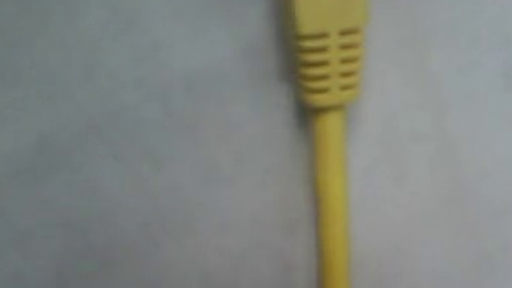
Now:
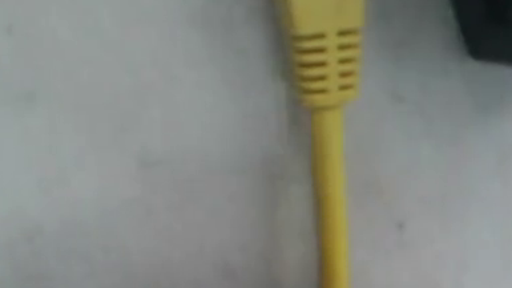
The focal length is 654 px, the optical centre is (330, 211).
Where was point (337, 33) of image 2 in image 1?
moved
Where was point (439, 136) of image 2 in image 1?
out of view
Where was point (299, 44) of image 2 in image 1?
moved
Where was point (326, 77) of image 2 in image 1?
moved
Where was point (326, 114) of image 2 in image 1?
moved
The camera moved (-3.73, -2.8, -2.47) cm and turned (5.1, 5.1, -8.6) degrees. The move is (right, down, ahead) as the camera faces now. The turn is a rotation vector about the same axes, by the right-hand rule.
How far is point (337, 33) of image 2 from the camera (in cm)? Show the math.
In image 1: it moved, so can't triangulate
Depth by eye: about 9.4 cm
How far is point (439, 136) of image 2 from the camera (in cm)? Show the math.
In image 1: out of view, so can't triangulate
Depth by eye: about 12.3 cm
